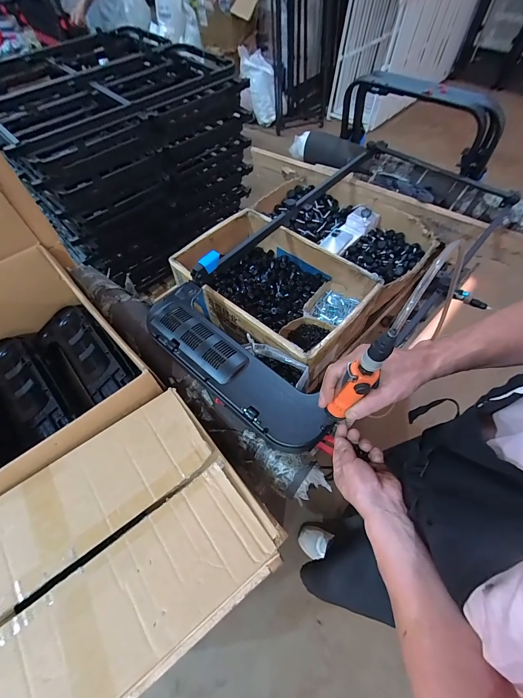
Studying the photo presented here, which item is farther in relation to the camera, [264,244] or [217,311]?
[264,244]

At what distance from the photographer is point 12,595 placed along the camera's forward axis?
0.411 meters

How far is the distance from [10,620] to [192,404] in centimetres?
41.0

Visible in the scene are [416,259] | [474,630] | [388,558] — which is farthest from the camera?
[416,259]

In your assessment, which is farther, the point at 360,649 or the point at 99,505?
the point at 360,649

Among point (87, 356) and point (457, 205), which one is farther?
point (457, 205)

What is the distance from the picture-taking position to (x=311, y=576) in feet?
2.611

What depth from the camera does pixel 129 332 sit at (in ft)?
2.465

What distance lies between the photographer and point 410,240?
41.30 inches

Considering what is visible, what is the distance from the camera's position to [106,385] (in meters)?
0.761

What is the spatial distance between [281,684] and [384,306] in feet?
4.389

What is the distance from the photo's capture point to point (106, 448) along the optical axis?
527mm

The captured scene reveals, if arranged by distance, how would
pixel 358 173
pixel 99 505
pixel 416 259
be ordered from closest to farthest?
1. pixel 99 505
2. pixel 416 259
3. pixel 358 173

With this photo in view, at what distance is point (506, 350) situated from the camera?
40.2 cm

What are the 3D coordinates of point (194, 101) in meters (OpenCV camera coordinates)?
(-0.345, -1.236, 1.613)

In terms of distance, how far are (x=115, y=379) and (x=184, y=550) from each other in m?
0.462

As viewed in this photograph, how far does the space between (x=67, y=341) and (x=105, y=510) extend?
561 millimetres

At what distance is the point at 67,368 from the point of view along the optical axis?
2.678ft

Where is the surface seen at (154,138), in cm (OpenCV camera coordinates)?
(-48.8, -94.0, 142.6)

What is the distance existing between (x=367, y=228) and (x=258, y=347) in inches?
25.61

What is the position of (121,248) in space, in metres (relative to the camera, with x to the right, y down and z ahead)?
(-0.811, -0.564, 1.766)

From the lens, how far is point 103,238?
5.492 feet

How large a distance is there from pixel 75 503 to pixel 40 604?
0.134 metres
